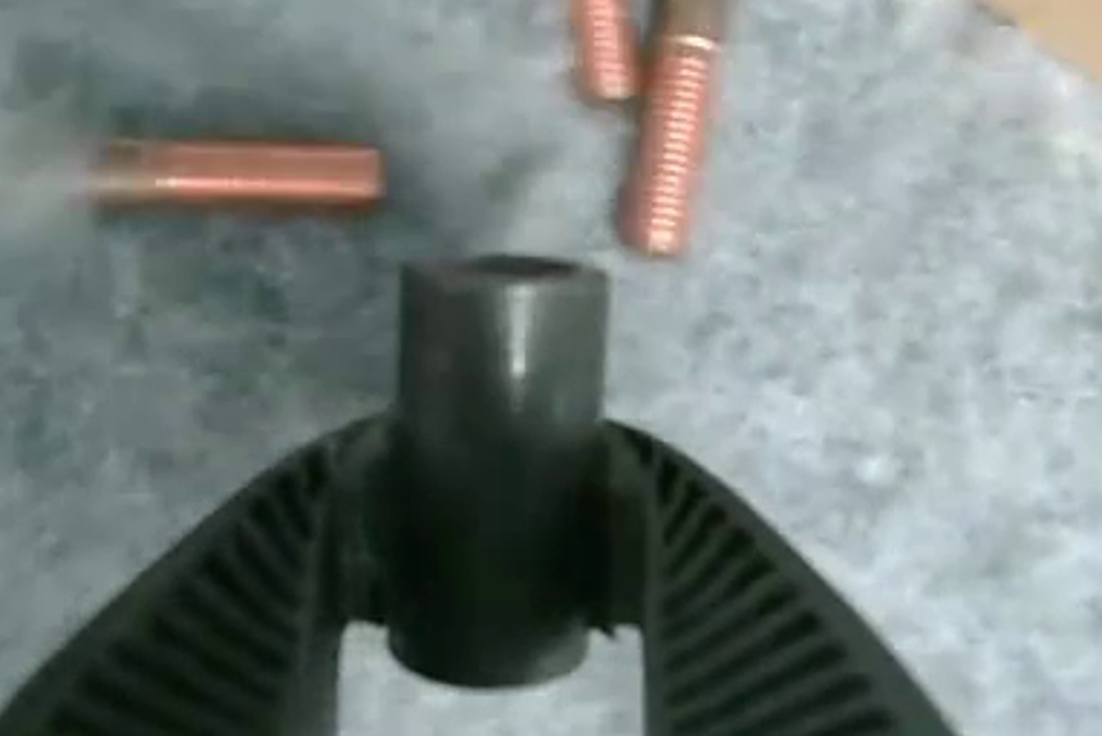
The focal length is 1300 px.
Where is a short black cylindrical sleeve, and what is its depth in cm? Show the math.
Pixel: (500, 388)
Edges: (388, 471), (604, 471)
Span in pixels = 604 - 388 = 216 px
Physical span ≈ 1.9 cm
Distance = focal length × physical span / span in pixels = 1300 × 1.9 / 216 = 11.4 cm
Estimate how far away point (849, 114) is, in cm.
18.5
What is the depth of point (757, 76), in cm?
18.4
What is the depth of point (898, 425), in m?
0.173
